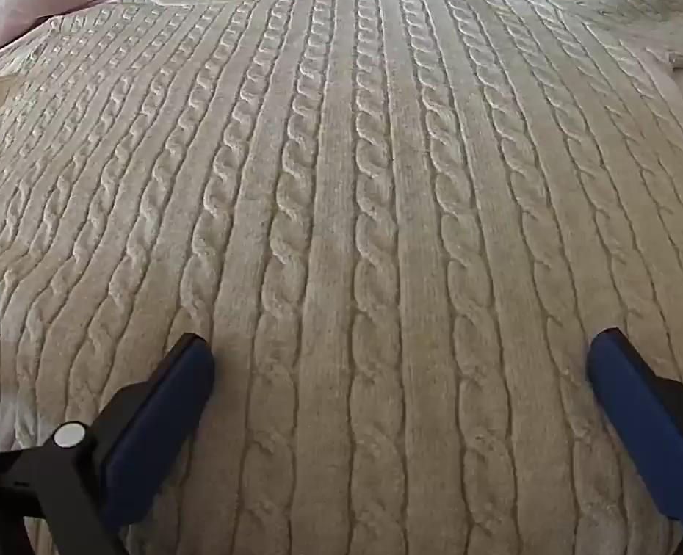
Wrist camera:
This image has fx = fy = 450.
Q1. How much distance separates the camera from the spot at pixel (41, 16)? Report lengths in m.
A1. Roughly 0.344 meters from the viewpoint.

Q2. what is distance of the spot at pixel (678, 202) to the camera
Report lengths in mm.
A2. I'd say 127 millimeters.

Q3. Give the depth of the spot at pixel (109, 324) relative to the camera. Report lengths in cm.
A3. It's roughly 12.7 centimeters from the lens.

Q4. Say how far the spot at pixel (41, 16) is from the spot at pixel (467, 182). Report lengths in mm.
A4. 483 millimeters or so.

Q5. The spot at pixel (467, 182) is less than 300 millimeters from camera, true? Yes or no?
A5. yes

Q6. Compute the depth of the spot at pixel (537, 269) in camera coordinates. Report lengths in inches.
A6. It's roughly 4.9 inches from the lens.

